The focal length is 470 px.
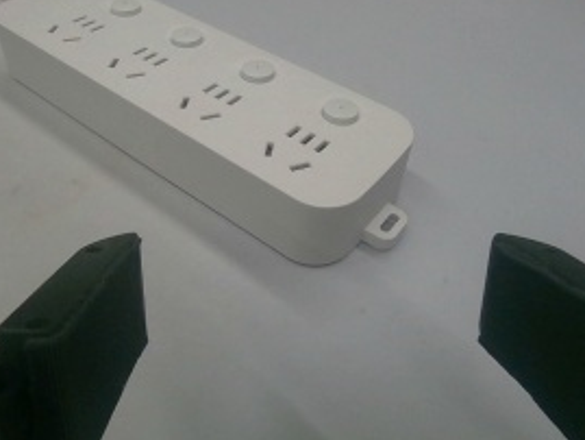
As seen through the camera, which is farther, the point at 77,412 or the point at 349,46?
the point at 349,46

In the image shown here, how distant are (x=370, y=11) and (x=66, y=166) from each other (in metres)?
0.227

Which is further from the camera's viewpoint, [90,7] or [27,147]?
[90,7]

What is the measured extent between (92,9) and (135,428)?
0.631ft

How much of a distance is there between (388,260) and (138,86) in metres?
0.120

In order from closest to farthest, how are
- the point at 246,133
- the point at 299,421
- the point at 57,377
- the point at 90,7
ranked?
the point at 57,377 < the point at 299,421 < the point at 246,133 < the point at 90,7

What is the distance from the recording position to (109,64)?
193 mm

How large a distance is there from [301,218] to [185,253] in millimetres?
46

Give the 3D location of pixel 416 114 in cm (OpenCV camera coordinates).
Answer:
(6.3, -5.4, 24.9)

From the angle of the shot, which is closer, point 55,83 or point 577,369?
point 577,369

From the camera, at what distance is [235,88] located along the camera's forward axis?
19.2 cm

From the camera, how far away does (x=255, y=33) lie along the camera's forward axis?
286 mm

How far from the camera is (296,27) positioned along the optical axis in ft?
0.973

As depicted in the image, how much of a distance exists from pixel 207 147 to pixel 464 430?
0.400 ft

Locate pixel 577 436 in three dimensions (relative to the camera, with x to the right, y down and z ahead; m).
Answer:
(0.045, 0.035, 0.077)

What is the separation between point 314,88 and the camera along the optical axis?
197 millimetres

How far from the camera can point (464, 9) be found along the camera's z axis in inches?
13.23

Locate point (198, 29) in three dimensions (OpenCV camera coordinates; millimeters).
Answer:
(-43, -88, 216)

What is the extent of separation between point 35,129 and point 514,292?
0.205 meters

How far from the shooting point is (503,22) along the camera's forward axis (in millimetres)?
328

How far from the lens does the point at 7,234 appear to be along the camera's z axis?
0.168m

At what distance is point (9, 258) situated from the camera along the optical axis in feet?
0.529

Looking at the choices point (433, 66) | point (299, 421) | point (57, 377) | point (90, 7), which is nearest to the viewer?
point (57, 377)
